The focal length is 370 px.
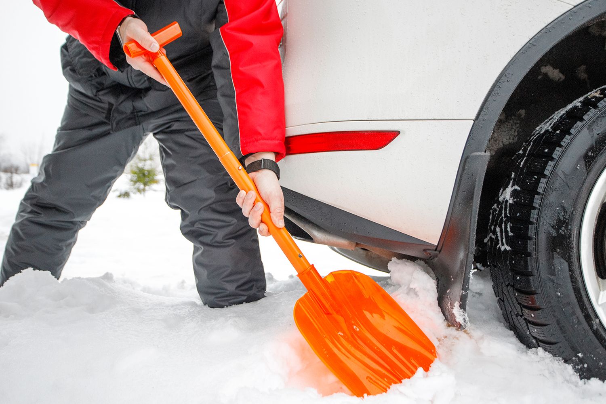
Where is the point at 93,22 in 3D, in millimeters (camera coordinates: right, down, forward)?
(-592, -507, 1045)

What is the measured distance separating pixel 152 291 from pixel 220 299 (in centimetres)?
63

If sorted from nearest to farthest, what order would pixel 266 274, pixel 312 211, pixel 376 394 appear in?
pixel 376 394 < pixel 312 211 < pixel 266 274

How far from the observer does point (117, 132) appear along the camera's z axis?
140 cm

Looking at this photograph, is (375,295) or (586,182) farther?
(375,295)

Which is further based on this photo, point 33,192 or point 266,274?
point 266,274

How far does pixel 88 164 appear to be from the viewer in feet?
4.61

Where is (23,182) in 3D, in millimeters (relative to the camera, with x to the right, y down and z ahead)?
(-4945, -339, 6527)

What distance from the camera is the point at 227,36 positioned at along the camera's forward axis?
1004mm

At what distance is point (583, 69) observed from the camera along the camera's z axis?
1052 mm

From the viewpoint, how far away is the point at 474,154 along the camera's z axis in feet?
2.74

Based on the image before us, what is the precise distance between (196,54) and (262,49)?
1.26ft

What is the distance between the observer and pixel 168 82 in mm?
1050

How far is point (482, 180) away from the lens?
2.83 feet

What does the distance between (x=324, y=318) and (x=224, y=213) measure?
535 millimetres

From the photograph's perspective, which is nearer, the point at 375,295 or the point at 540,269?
the point at 540,269

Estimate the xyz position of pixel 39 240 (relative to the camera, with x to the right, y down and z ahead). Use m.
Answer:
(-1.02, 0.15, 1.43)

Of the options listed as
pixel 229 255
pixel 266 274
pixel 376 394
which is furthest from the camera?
pixel 266 274

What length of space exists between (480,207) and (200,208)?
927mm

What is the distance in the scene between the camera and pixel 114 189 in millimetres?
5980

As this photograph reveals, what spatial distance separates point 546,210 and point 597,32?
543 mm

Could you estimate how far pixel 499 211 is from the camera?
0.93 m

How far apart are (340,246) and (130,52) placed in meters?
0.80
